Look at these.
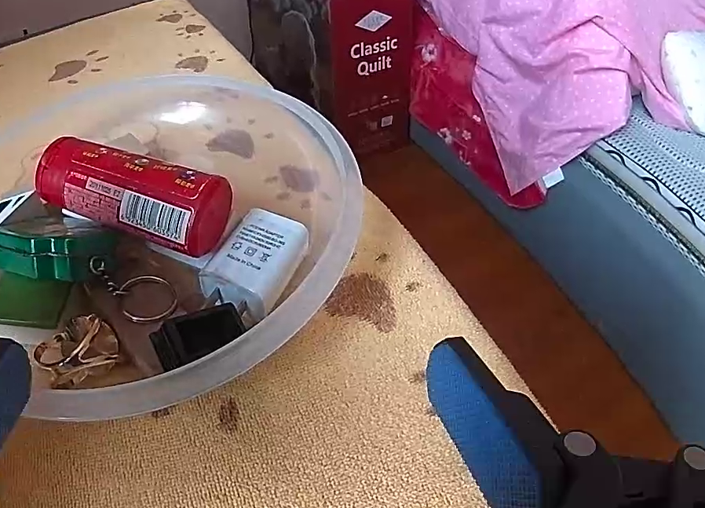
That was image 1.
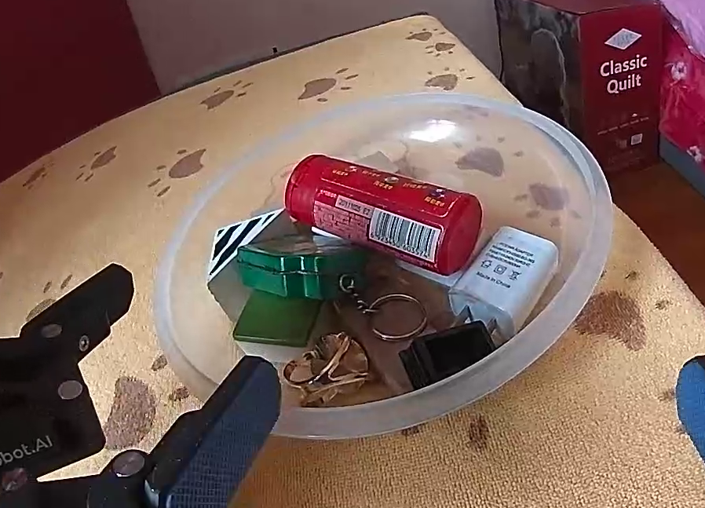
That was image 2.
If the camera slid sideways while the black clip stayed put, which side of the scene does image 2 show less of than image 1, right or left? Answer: right
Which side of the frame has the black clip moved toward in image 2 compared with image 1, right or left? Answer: right
